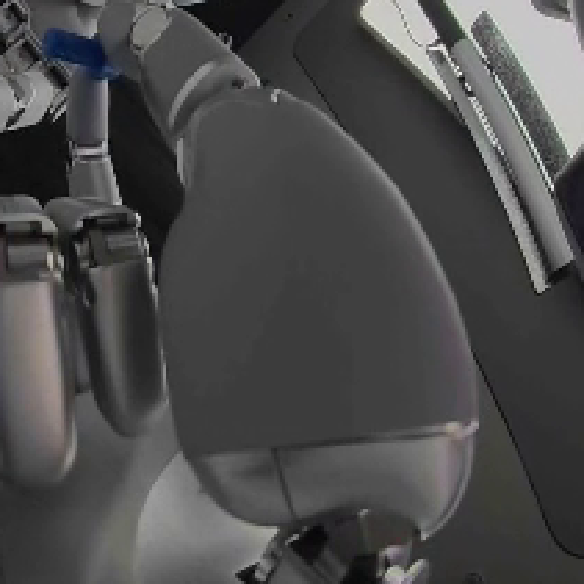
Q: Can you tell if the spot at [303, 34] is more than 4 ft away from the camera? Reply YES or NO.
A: YES.
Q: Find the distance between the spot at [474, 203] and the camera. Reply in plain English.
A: In camera coordinates, the spot at [474, 203] has a depth of 5.9 ft.
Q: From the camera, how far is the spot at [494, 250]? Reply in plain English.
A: The distance from the camera to the spot at [494, 250] comes out to 5.7 ft.
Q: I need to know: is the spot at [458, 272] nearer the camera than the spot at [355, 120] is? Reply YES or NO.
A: YES.
